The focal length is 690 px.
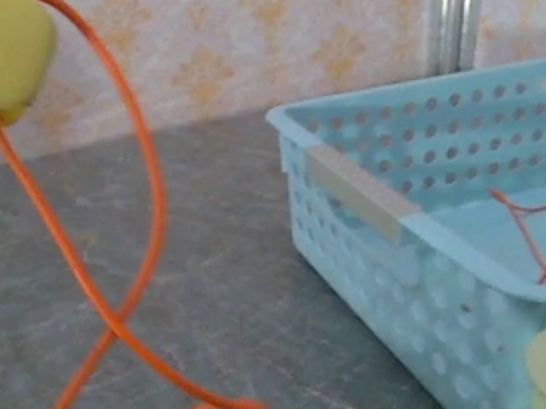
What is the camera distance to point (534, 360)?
0.178 m

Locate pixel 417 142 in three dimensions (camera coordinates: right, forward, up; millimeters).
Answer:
(82, 409, 35)

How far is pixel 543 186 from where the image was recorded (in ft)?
1.491

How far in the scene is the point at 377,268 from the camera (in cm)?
29.7

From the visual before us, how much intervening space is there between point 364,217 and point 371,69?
46.6cm

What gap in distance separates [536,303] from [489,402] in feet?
0.179

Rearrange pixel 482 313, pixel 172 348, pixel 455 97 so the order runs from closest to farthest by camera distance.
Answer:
pixel 482 313 < pixel 172 348 < pixel 455 97

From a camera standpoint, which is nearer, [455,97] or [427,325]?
[427,325]

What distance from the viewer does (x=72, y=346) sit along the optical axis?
32.2 cm

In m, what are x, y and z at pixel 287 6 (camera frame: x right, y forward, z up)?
(0.012, 0.648, 0.181)

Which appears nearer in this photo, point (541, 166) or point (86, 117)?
point (541, 166)

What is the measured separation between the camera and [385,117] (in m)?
0.395

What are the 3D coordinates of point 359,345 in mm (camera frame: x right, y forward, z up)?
(39, 318, -65)

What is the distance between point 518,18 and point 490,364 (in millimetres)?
507

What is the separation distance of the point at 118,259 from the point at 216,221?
0.072m

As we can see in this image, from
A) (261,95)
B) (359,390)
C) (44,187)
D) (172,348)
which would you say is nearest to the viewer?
(359,390)

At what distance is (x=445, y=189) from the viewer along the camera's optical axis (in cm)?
42.8

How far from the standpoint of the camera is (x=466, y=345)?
243mm

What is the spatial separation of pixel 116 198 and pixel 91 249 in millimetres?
74

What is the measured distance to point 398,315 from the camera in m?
0.289

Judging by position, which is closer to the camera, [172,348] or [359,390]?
[359,390]

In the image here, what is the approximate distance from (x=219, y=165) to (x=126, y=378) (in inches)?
9.81

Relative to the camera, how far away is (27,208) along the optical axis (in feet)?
1.543
